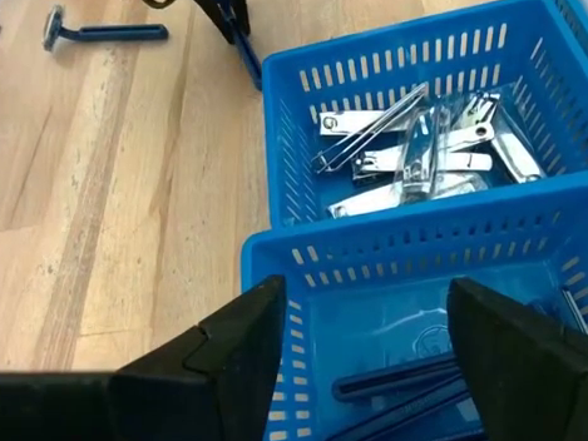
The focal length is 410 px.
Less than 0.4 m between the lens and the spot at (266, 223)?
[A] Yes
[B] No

[A]

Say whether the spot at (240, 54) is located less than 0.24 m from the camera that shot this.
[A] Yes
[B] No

[B]

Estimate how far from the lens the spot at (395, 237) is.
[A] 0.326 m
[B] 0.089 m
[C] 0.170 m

[C]

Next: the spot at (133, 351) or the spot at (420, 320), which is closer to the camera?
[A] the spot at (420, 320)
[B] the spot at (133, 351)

[A]

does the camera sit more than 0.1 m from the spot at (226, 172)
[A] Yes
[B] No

[A]

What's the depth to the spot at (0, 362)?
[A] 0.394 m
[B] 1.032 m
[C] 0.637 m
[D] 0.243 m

[D]

